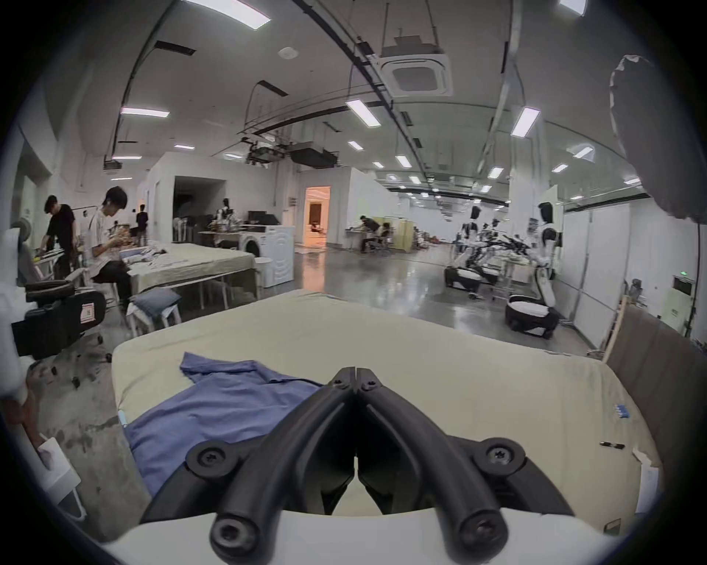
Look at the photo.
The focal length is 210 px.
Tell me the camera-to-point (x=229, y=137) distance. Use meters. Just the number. 5.79
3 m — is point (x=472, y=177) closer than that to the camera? No.
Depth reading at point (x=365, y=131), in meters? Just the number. 6.78
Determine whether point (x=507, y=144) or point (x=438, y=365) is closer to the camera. point (x=438, y=365)
